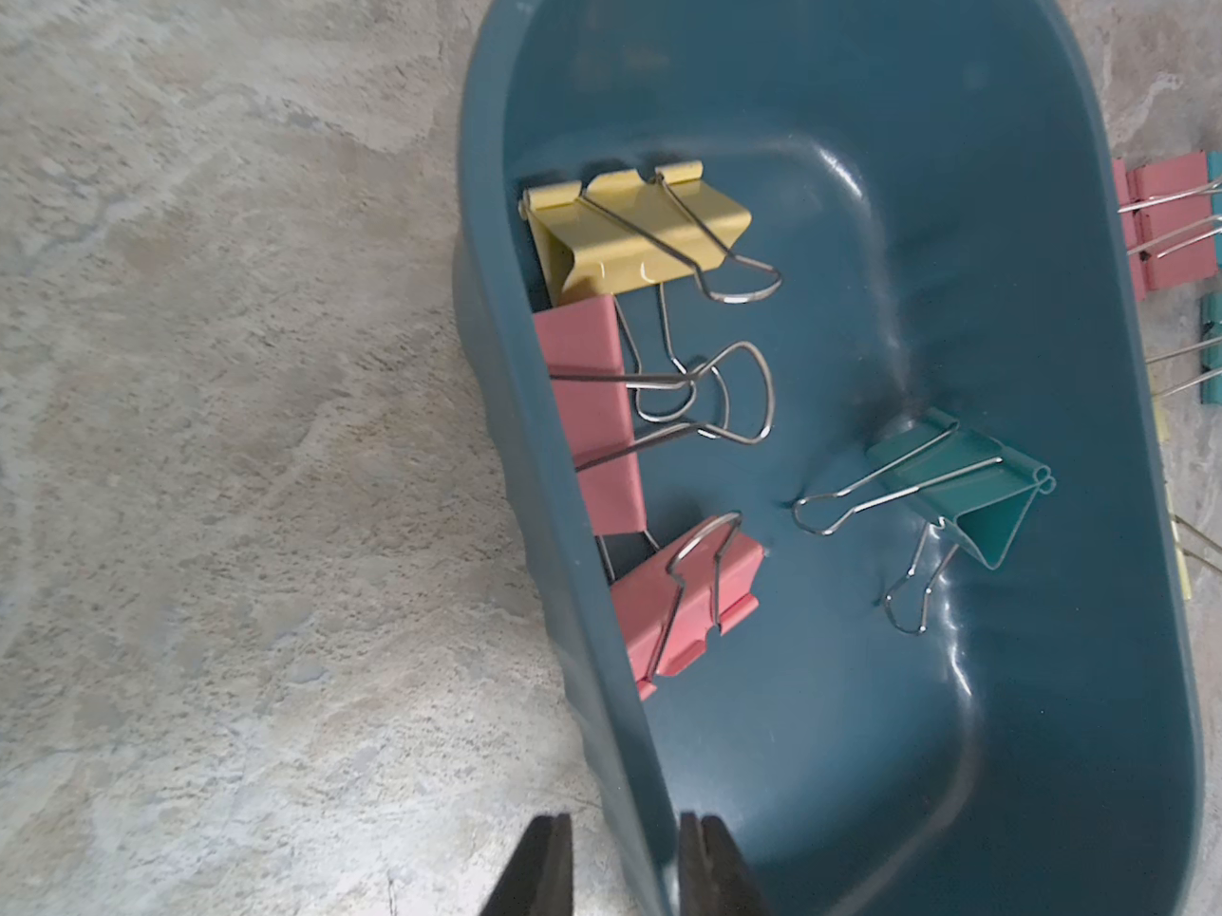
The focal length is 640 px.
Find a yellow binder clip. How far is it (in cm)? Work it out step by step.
Position in the image: (628, 232)
Edges: (539, 257), (746, 227)
Size in the image = √((746 − 539)² + (257 − 227)²) = 209 px
Physical size ≈ 5.3 cm
Distance from the camera = focal length × physical size ÷ size in the image = 640 × 5.3 ÷ 209 = 16.2 cm
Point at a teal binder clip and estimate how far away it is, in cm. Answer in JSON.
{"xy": [963, 477], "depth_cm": 19.2}
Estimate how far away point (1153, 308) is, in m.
0.284
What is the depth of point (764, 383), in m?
0.191
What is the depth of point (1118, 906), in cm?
17.5
